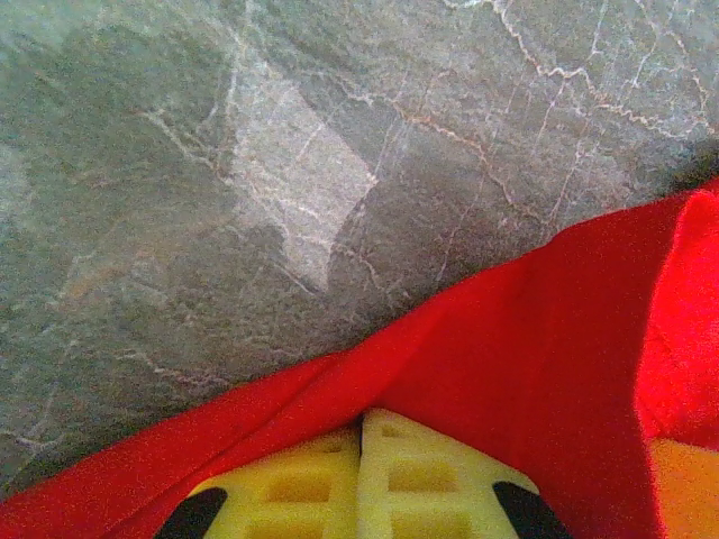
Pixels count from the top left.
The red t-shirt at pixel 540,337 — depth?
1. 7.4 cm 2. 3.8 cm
1

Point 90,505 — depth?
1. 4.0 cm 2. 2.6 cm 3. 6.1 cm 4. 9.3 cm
3

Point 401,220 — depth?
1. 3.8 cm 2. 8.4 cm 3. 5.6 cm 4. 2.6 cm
2

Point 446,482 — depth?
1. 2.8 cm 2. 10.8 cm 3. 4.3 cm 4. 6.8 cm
4

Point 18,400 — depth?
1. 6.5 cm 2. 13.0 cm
1

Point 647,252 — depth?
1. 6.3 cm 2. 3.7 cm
1

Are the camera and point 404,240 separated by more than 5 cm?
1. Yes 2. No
1

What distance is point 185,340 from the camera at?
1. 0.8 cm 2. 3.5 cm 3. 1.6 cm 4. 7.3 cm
4

